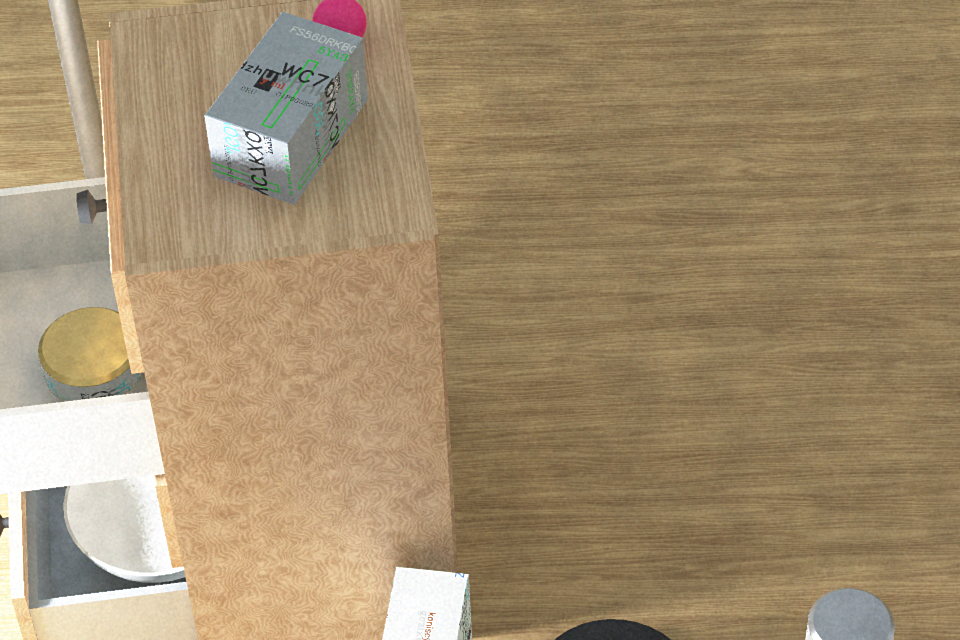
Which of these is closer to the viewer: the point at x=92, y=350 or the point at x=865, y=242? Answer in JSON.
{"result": "point at x=92, y=350"}
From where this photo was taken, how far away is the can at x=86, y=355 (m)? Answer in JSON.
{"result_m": 2.19}
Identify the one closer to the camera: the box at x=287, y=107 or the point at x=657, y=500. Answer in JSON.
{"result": "box at x=287, y=107"}
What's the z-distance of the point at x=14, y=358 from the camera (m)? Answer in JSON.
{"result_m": 2.23}
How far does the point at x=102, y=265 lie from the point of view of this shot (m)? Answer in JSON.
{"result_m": 2.30}
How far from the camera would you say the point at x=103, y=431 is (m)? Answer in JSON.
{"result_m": 2.10}
